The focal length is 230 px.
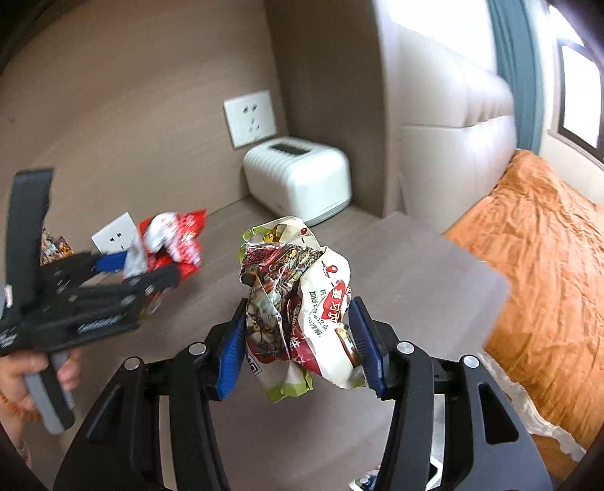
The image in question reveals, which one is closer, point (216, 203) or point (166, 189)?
point (166, 189)

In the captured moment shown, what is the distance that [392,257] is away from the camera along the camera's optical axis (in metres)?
0.266

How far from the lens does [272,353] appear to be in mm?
101

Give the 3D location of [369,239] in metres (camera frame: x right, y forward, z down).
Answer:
(0.094, 0.296, -0.013)

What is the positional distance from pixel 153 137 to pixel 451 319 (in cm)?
46.0

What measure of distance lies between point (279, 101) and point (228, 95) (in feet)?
0.319

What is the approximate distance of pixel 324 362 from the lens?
3.60 inches

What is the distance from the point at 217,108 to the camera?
12.27 inches

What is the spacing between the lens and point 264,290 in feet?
0.348

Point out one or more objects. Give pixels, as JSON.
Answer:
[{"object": "orange cover", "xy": [540, 264]}]

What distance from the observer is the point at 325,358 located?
92 mm

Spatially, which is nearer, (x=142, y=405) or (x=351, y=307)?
(x=142, y=405)

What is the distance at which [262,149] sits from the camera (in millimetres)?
347

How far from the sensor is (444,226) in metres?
0.519

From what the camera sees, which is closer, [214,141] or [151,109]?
[151,109]

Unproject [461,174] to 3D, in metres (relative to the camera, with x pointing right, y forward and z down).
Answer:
(0.429, 0.477, -0.197)

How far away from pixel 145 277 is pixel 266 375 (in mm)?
104

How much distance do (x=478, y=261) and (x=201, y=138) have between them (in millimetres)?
449
